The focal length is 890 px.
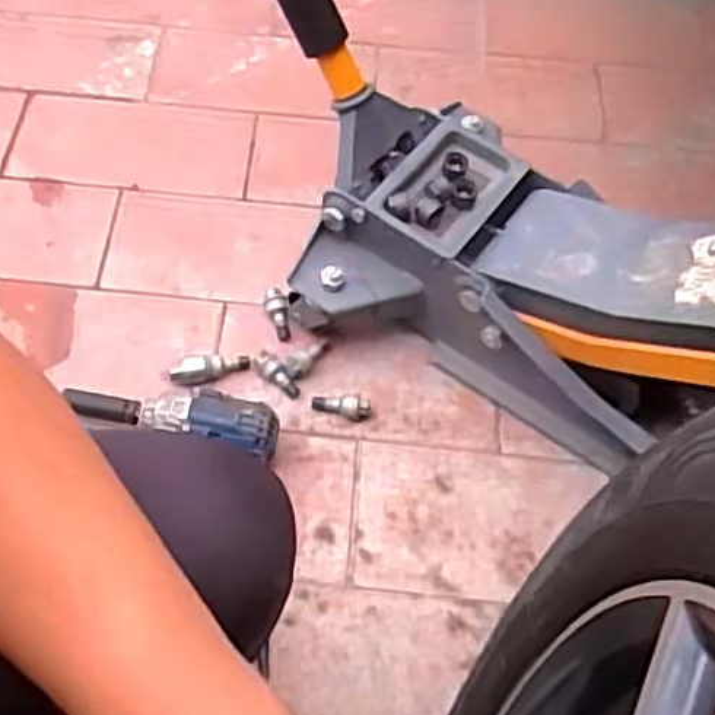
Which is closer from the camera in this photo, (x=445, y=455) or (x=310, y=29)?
(x=310, y=29)

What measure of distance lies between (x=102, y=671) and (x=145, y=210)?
2.644 ft

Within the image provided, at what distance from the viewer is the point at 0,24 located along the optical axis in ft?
3.842

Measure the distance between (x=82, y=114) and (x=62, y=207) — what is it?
0.165 meters

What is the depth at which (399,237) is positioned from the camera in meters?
0.867

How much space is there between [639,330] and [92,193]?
0.636m

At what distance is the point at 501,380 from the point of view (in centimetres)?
95.2

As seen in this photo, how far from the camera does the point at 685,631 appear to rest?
38.0 cm

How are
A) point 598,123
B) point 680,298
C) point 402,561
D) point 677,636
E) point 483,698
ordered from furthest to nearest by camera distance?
point 598,123, point 402,561, point 680,298, point 483,698, point 677,636

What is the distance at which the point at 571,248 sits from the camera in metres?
0.872

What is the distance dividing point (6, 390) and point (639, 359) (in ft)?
2.040

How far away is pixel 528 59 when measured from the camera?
1.212m

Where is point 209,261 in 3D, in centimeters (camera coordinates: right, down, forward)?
(-17.1, -11.0, 100.5)

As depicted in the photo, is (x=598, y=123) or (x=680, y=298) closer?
(x=680, y=298)

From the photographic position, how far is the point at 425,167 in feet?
2.967

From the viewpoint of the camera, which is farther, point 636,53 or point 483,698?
point 636,53

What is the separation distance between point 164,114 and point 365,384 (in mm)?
465

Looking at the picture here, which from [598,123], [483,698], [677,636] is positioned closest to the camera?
[677,636]

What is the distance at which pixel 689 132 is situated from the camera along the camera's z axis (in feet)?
3.739

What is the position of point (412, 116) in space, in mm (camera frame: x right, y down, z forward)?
(57, -256, 937)

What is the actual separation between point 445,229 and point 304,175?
0.865 feet

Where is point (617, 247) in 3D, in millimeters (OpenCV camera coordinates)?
(244, -105, 861)

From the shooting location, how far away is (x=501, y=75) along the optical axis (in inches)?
47.31
